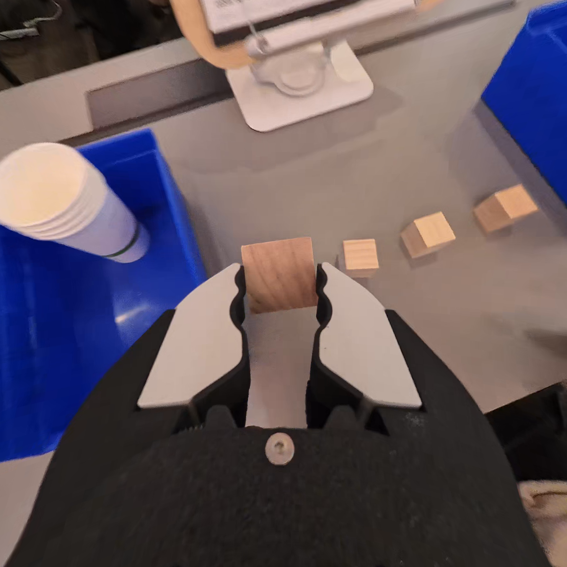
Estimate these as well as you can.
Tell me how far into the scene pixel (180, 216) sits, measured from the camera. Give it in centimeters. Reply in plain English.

Looks like 26.0 centimeters.

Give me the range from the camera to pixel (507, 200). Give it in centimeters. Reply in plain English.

It's about 30.3 centimeters away.

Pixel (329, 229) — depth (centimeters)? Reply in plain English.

About 34.3 centimeters from the camera.

